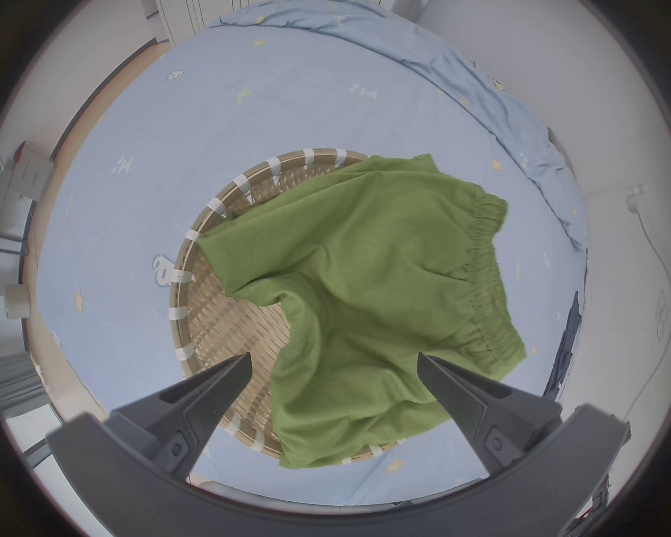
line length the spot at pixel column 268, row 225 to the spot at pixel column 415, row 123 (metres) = 0.32
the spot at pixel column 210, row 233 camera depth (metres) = 0.11
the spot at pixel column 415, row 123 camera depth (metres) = 0.25
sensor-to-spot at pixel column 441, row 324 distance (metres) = 0.14
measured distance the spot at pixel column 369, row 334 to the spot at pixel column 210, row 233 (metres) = 0.14
